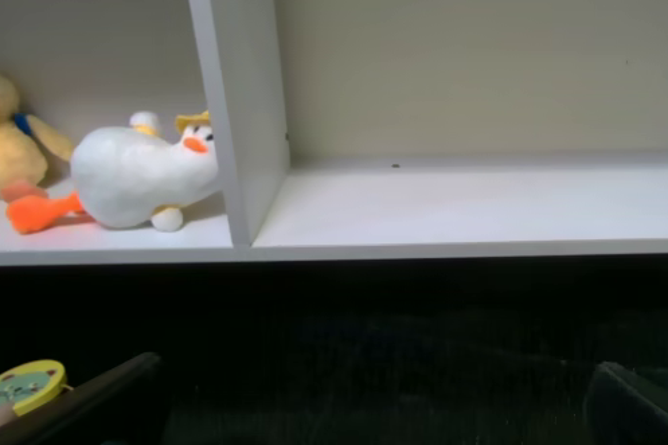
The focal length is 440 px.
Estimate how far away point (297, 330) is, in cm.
37.4
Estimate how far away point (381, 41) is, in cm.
41.8
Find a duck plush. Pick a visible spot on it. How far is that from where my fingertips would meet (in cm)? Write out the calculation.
Where the fingertips would meet: at (379, 365), depth ≈ 9.9 cm
Duck plush: at (143, 176), depth ≈ 31.1 cm
Ahead = object depth − fingertip depth = 31.1 − 9.9 = 21.2 cm
Right of the fingertips ≈ -16.7 cm
Down from the fingertips ≈ -6.8 cm
Straight-line distance = √(ahead² + right² + down²) = √(21.2² + (-16.7)² + (-6.8)²) = 27.8 cm
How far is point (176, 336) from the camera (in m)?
0.37
